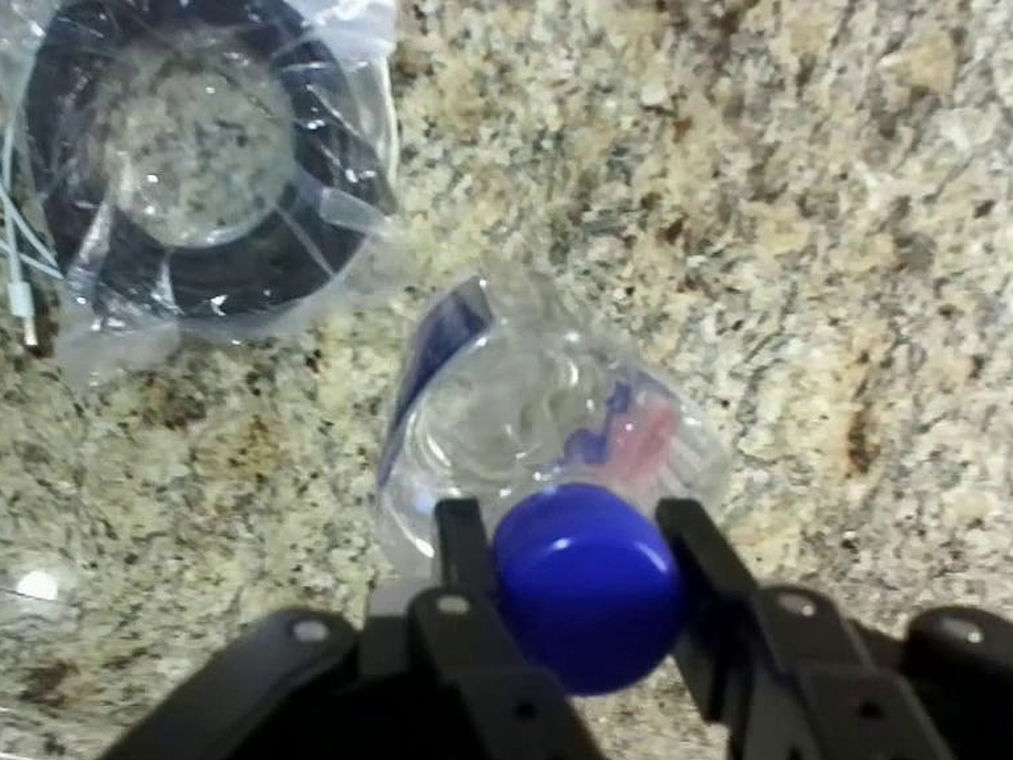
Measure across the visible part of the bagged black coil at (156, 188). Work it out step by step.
Actual span ≈ 13.6 cm
Opposite edges: (26, 192), (393, 182)
Span in pixels = √((393 − 26)² + (192 − 182)²) = 367 px
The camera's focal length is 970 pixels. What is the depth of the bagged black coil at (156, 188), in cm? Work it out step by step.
Distance from the camera = focal length × actual span / span in pixels = 970 × 13.6 / 367 = 35.9 cm
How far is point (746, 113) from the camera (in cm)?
37.1
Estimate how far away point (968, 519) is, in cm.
43.5
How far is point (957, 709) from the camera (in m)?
0.116
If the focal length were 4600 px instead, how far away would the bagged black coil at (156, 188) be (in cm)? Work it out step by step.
Distance from the camera = focal length × actual span / span in pixels = 4600 × 13.6 / 367 = 170.5 cm
